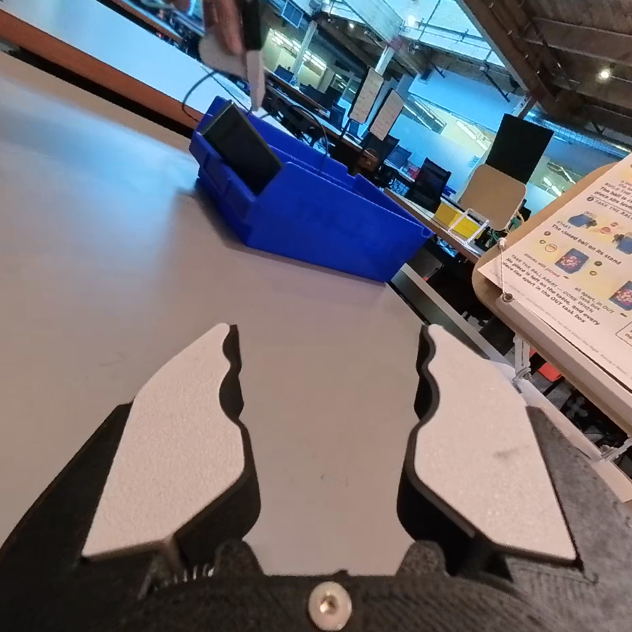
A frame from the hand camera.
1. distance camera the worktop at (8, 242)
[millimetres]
241 mm
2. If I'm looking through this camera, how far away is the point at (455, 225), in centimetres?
204.0 cm
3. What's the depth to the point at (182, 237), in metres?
0.371 m
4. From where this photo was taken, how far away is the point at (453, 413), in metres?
0.085 m
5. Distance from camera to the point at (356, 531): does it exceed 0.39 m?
No
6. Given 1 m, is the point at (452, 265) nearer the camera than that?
No
